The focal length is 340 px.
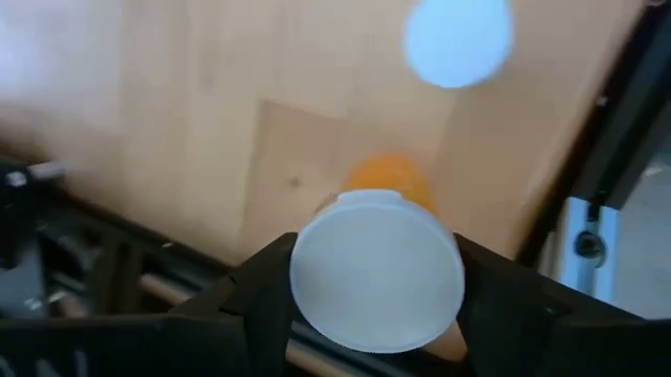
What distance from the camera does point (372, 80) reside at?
15.7 cm

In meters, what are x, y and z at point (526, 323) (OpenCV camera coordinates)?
(0.036, 0.025, 0.064)

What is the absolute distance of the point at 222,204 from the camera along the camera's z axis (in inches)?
8.17

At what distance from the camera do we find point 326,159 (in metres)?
0.176

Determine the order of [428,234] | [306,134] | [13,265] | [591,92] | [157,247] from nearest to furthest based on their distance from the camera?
[428,234]
[591,92]
[306,134]
[157,247]
[13,265]

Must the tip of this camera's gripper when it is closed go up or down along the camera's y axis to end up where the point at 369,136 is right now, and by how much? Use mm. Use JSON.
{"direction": "up", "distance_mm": 46}

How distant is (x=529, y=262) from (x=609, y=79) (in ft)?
0.274

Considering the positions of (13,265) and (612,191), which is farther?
(13,265)

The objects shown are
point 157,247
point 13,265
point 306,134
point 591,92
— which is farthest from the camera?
point 13,265

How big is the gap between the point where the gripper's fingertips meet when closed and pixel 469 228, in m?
0.076

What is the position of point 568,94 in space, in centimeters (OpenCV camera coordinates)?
(9.2, -3.9, 13.4)

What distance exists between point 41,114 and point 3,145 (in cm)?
5.8

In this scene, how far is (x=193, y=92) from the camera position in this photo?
191 millimetres

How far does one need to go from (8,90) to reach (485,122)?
1.040 ft

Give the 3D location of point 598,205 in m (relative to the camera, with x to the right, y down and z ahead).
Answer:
(0.107, 0.006, 0.138)

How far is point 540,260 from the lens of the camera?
15.0 centimetres

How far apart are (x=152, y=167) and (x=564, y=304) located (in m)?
0.227

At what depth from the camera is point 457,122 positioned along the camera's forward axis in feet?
0.495

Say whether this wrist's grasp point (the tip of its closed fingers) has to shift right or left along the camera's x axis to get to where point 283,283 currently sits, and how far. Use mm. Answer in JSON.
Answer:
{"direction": "left", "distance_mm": 24}

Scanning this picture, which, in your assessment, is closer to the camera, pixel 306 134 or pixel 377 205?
pixel 377 205

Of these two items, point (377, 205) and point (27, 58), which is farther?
point (27, 58)

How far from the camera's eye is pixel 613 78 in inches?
5.09

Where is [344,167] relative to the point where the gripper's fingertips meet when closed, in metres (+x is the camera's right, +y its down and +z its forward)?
(-0.007, -0.032, 0.065)

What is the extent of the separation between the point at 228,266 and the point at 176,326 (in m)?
0.186

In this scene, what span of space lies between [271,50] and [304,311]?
13.1cm

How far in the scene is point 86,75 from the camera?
0.214m

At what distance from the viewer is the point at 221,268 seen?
8.55 inches
